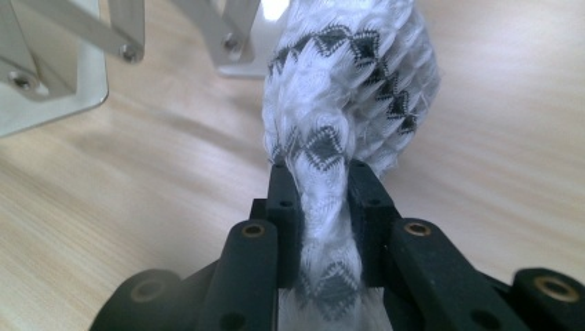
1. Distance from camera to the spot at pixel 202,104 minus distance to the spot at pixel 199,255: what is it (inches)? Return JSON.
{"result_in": 1.5}
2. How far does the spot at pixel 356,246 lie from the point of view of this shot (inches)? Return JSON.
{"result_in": 3.1}
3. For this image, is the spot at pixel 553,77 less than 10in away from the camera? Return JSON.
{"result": true}
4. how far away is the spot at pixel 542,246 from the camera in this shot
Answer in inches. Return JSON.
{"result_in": 5.4}
